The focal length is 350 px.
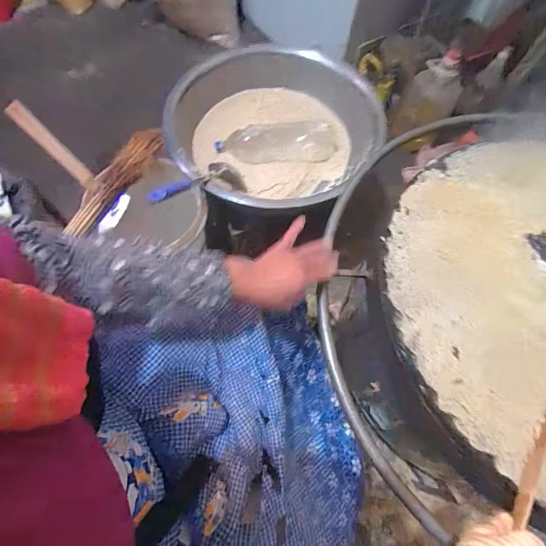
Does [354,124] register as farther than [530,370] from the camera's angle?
Yes

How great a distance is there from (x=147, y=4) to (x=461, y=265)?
204.3 cm

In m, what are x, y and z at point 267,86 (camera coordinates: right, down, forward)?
(-0.017, -0.584, 1.081)

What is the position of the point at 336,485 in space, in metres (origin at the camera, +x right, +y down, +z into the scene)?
(0.106, 0.354, 0.577)

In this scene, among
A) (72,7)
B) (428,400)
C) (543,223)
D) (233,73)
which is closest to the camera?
(428,400)

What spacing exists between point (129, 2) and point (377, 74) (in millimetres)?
1456

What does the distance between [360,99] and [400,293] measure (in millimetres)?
754

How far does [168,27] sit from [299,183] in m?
1.439

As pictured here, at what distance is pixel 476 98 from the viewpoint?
1.104m

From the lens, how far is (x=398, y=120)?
1.255 metres

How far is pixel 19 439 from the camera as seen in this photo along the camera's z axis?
0.963 feet

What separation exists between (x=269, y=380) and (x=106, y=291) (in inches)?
11.02

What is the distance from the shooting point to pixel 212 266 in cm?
43.3

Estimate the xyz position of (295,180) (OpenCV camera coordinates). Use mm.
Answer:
(61, -248, 926)

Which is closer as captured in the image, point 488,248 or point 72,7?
point 488,248

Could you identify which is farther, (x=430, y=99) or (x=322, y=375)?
(x=430, y=99)

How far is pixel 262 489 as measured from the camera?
0.480m

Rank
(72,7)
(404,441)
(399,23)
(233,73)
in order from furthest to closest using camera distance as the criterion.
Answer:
(72,7), (399,23), (233,73), (404,441)

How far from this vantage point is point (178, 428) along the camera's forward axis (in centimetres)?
46.3

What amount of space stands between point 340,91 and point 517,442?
3.159 ft

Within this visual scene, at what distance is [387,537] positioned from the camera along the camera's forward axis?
0.841 metres

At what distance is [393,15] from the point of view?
1.375 m

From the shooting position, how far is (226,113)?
1.076 metres
